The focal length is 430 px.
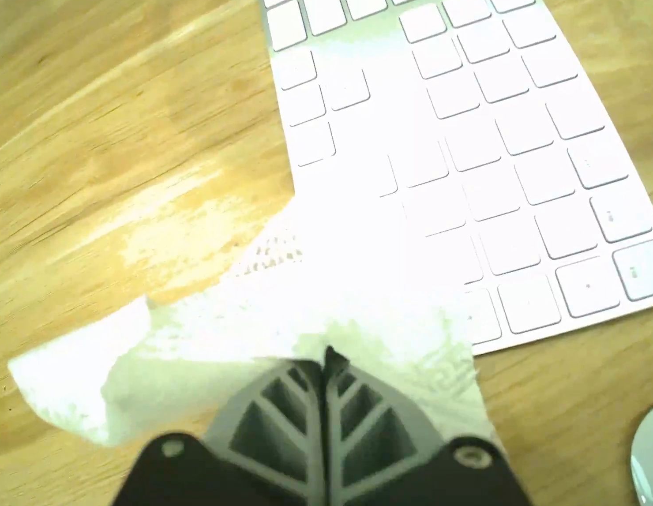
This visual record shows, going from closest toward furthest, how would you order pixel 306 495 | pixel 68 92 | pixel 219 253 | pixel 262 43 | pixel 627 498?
1. pixel 306 495
2. pixel 627 498
3. pixel 219 253
4. pixel 262 43
5. pixel 68 92

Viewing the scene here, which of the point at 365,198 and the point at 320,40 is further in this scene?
the point at 320,40

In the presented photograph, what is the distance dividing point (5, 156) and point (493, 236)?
254 mm

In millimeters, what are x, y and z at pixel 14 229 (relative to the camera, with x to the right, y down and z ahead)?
(-158, -12, 201)

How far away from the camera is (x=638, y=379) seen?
0.123 metres

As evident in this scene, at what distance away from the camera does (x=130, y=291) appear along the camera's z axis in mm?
174

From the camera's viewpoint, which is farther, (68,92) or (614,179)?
(68,92)

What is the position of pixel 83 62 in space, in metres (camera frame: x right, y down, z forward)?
(-0.137, -0.107, 0.223)

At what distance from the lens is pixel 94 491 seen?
0.154m

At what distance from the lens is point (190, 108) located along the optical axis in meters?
0.193

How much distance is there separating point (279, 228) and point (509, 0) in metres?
0.129

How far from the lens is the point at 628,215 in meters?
0.128

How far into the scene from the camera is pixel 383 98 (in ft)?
0.537

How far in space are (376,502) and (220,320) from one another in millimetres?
80

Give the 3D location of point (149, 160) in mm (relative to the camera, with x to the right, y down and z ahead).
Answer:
(-81, -43, 191)

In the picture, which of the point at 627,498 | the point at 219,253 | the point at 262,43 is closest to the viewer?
the point at 627,498

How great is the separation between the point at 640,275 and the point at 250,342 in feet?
0.393

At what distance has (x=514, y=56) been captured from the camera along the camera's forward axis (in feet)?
0.504

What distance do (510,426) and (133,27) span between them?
0.260 m

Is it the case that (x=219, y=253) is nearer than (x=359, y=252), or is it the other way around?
(x=359, y=252)

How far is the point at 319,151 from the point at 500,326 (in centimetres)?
9.1

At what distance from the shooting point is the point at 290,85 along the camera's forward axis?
0.582 feet

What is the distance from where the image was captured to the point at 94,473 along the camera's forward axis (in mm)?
156
